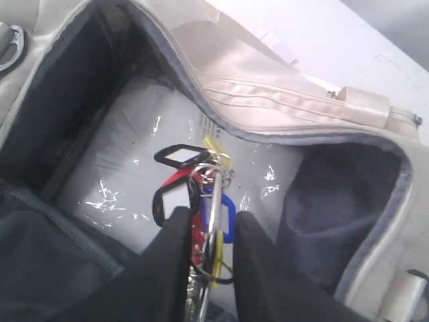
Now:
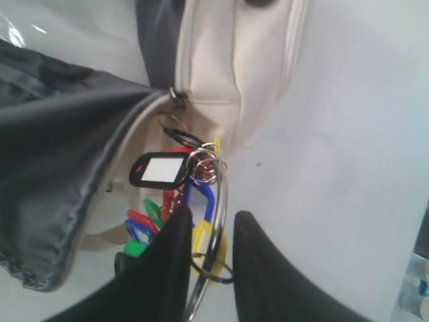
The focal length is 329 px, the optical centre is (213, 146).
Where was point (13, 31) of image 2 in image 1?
hidden
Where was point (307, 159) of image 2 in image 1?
out of view
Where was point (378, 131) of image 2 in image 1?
out of view
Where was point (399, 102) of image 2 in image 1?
out of view
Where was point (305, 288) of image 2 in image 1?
on the gripper
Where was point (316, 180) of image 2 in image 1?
out of view
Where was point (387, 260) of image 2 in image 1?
out of view
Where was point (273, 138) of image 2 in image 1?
out of view
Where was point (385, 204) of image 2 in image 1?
out of view
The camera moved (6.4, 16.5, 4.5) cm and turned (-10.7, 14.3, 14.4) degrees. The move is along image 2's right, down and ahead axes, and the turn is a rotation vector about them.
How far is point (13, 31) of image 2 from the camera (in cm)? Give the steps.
In image 1: hidden, so can't triangulate
Estimated depth: about 29.9 cm
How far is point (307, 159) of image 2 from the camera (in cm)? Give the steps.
In image 1: out of view, so can't triangulate
Estimated depth: about 44.8 cm
